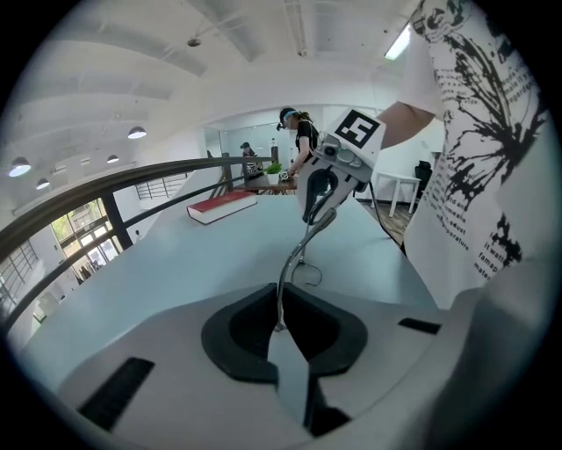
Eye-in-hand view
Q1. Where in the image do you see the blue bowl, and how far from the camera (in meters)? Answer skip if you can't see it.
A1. skip

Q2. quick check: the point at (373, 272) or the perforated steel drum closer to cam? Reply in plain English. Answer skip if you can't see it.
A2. skip

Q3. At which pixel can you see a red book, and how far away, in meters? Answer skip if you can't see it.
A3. (221, 206), 0.494 m

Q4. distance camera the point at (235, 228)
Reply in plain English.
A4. Roughly 0.418 m.

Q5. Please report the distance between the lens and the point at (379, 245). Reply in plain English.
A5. Depth: 0.286 m.

